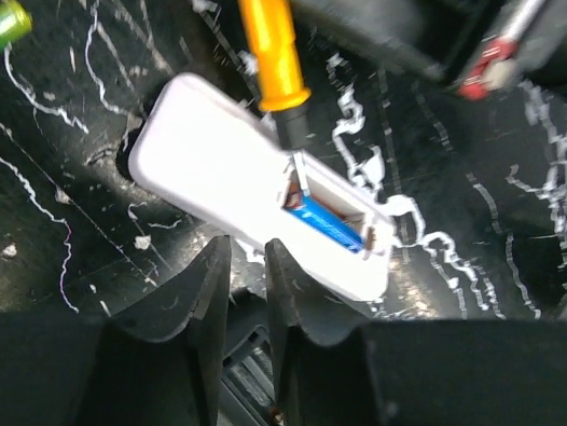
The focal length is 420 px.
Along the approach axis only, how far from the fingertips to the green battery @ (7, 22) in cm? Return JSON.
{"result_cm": 5.0}

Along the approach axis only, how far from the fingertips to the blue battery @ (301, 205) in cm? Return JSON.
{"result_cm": 2.7}

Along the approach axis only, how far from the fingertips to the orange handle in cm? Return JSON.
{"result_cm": 6.3}

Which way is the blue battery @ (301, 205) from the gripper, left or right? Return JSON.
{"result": "right"}

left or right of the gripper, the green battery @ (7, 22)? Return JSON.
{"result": "left"}

